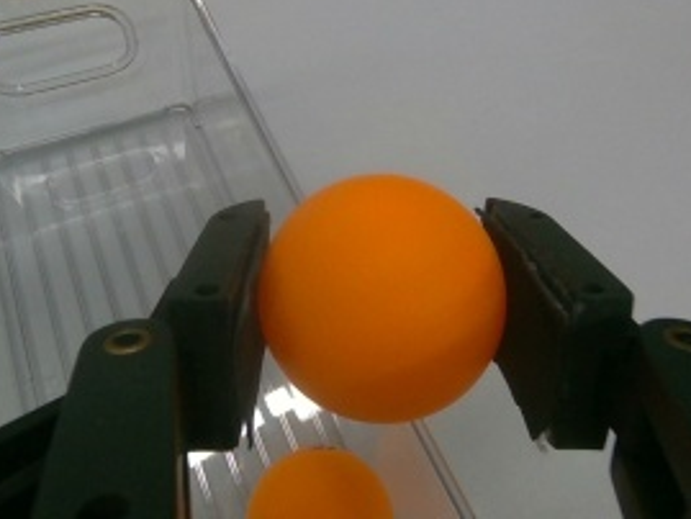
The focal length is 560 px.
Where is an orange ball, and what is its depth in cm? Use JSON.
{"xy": [319, 486], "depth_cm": 14.7}
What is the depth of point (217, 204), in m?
0.230
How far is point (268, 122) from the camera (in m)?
0.256
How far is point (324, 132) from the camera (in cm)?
25.7
